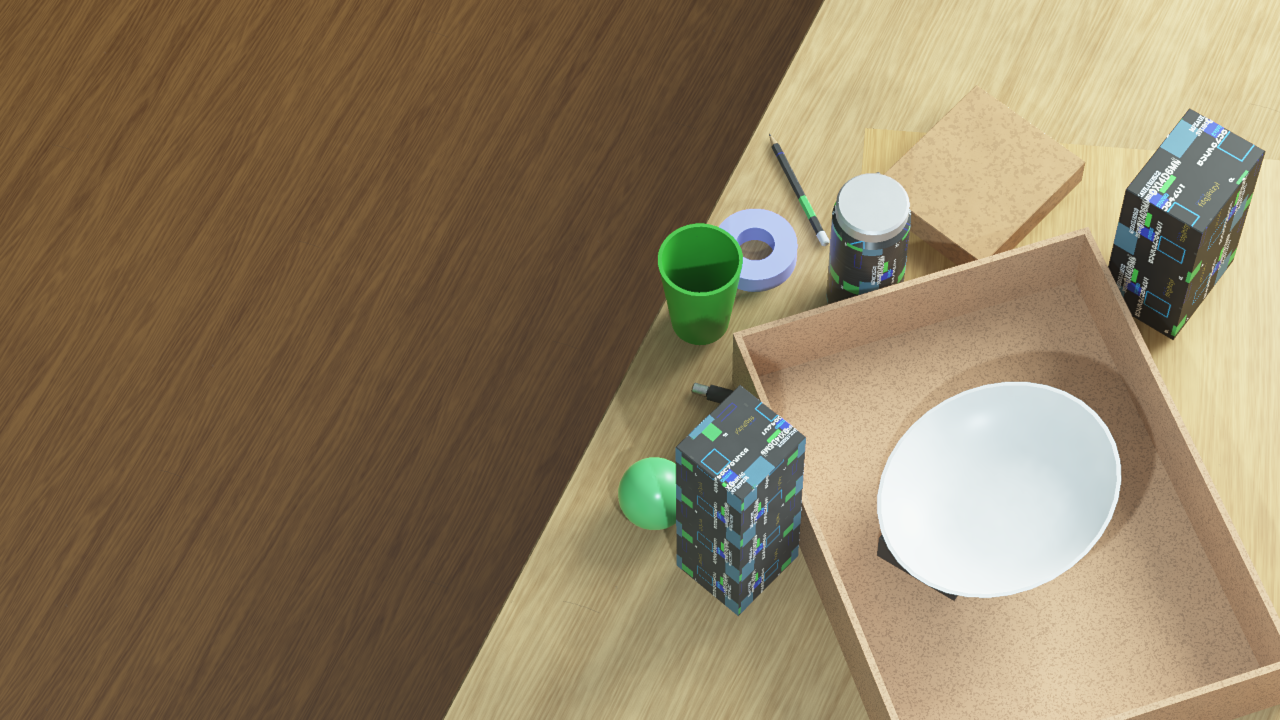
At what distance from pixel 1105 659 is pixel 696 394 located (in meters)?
0.387

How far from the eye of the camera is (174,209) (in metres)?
3.397

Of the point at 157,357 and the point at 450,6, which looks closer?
the point at 157,357

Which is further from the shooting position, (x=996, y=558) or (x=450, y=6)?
(x=450, y=6)

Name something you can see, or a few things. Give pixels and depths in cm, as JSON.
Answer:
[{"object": "cup", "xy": [700, 280], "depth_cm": 243.8}, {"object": "box", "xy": [739, 499], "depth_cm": 214.8}]

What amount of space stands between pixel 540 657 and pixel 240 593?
92.1cm

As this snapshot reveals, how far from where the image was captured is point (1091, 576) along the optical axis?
7.627 ft

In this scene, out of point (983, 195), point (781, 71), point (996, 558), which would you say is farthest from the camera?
point (781, 71)

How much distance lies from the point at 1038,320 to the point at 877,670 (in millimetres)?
377

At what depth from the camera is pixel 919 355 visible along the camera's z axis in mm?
2425

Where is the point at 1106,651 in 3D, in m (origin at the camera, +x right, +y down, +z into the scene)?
(0.355, 0.222, 2.293)

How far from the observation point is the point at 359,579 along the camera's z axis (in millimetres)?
3163

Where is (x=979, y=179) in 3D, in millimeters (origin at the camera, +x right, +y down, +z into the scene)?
(279, -149, 2477)

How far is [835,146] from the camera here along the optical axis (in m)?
2.531

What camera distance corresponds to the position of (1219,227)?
7.663 ft

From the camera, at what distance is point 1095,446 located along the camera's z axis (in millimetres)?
2282

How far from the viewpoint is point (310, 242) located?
132.75 inches

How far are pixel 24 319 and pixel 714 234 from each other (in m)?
1.198
